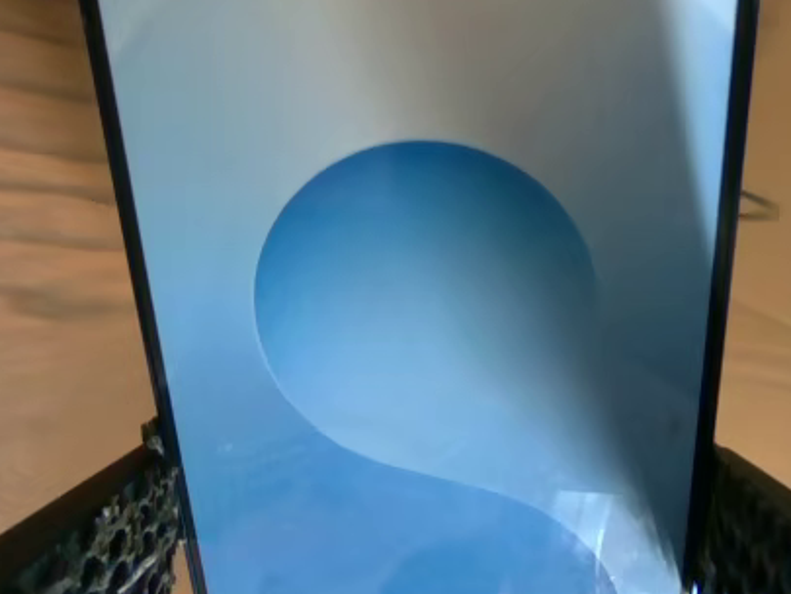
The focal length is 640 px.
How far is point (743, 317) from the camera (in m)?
0.858
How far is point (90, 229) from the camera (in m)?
0.167
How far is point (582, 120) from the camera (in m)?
0.076
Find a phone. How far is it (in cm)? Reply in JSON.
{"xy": [424, 86], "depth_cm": 7.6}
